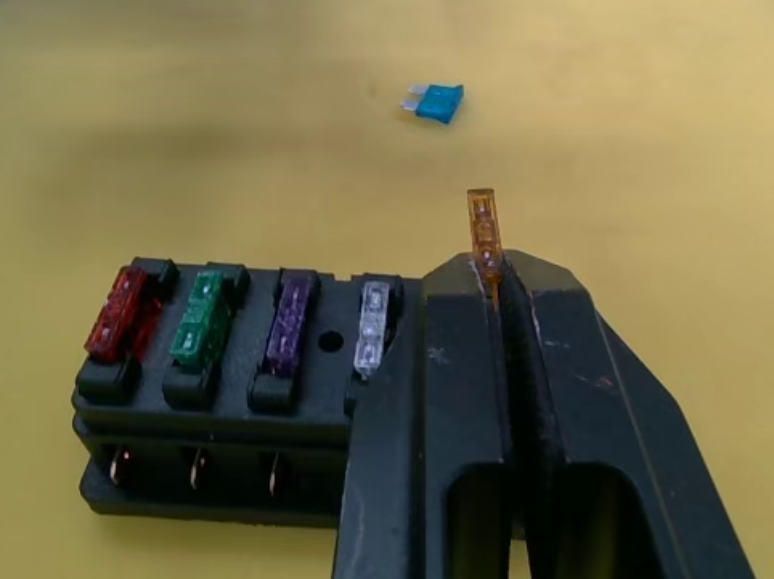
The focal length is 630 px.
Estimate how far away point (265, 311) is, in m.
0.129
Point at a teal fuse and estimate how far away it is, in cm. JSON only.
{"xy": [199, 340], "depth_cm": 11.5}
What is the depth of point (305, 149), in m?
0.193
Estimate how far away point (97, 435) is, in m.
0.117
